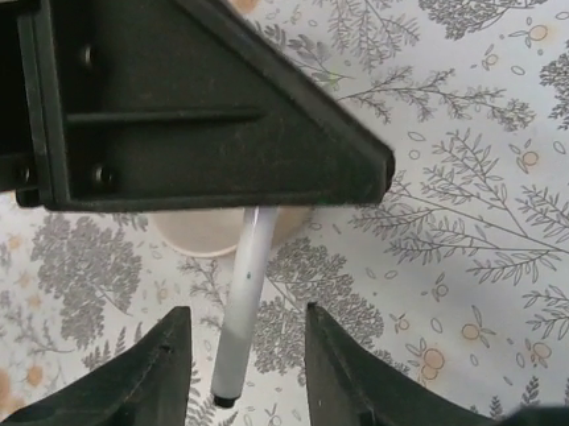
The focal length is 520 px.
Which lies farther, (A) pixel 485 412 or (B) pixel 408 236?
(B) pixel 408 236

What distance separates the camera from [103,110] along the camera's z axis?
0.441 feet

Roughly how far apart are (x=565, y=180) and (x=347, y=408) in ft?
0.782

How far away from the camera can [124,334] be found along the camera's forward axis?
0.394 meters

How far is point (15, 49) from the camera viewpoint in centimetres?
13.2

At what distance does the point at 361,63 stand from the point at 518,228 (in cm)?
14.8

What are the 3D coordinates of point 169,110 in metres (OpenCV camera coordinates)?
(-0.029, -0.026, 0.132)

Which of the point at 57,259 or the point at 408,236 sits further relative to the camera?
the point at 57,259

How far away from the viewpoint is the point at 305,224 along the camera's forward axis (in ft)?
1.113

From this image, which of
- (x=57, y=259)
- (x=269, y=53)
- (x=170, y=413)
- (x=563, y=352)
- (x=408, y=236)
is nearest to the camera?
(x=170, y=413)

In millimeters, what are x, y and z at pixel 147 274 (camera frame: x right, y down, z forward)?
(-107, 48, 397)

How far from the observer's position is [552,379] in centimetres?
25.0

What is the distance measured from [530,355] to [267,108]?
0.664 ft

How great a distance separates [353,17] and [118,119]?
26.9cm

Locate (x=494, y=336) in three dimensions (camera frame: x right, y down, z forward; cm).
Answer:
(10.7, 6.4, 26.7)

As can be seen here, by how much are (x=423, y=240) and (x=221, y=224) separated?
0.131 metres

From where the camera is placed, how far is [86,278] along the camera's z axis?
43.1 centimetres

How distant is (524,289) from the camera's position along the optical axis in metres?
0.266

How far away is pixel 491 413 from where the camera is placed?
0.258 meters

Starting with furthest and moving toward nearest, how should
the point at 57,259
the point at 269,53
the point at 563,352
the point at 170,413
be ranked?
the point at 57,259 → the point at 563,352 → the point at 269,53 → the point at 170,413

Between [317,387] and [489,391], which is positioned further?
[489,391]

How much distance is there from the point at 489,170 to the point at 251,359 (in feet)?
0.600

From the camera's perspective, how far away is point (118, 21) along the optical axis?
13.1cm
